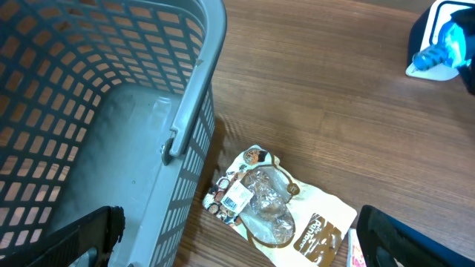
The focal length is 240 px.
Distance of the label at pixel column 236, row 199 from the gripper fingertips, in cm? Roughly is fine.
33 centimeters
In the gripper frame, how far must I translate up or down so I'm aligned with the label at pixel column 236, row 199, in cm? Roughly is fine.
down by 21 centimeters
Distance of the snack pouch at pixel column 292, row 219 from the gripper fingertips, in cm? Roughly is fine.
34 centimeters
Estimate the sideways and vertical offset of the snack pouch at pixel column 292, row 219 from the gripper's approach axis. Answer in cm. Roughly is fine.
right by 9 centimeters, down by 23 centimeters
